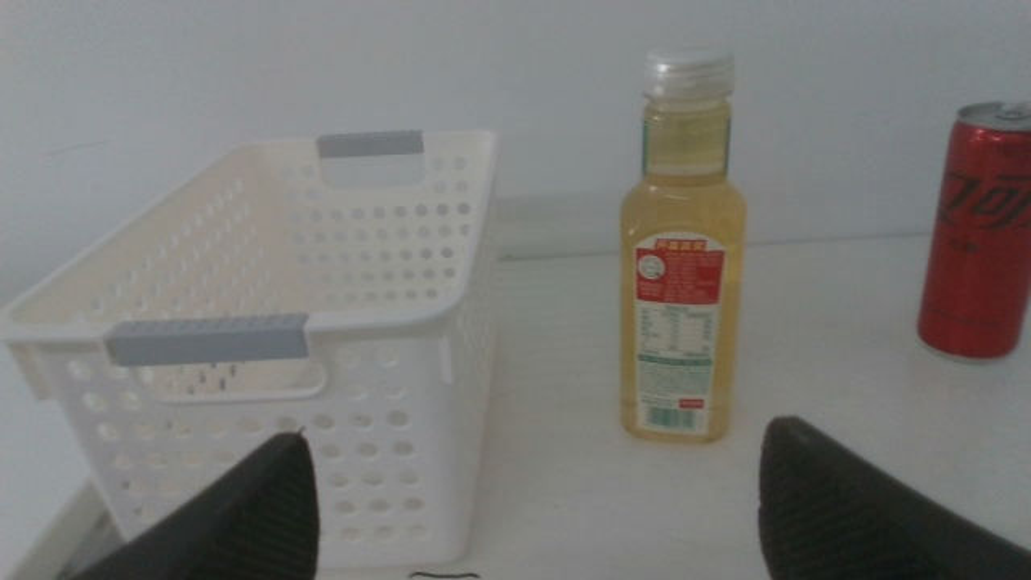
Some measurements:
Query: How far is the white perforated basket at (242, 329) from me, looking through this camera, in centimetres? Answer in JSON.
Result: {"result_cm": 25.6}
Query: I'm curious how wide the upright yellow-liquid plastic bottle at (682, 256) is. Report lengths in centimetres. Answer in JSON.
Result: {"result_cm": 5.6}
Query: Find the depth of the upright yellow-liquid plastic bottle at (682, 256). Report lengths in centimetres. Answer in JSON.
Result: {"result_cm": 34.1}
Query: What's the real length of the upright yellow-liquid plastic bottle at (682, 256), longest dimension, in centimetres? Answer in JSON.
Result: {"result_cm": 20.3}
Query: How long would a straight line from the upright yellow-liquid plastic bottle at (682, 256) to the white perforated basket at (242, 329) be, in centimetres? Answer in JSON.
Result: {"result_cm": 19.5}
